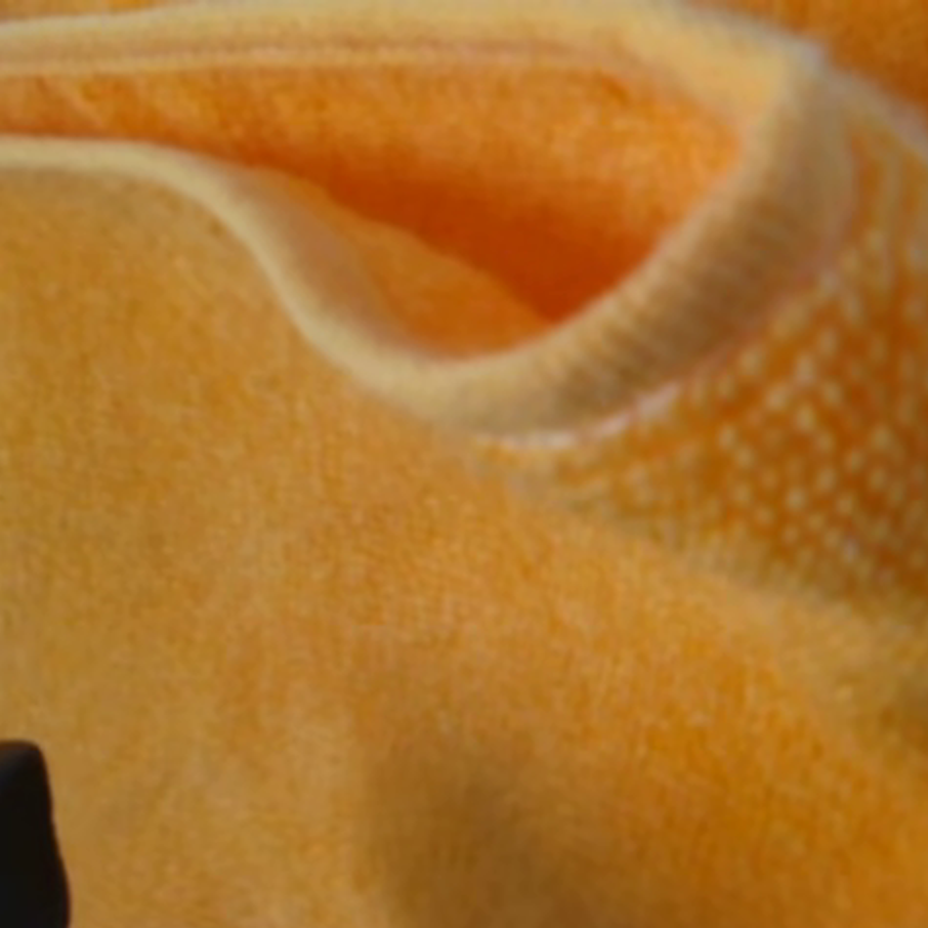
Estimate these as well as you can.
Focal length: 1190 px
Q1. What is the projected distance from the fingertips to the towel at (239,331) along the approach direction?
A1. 44 mm

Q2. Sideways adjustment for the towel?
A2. left: 31 mm

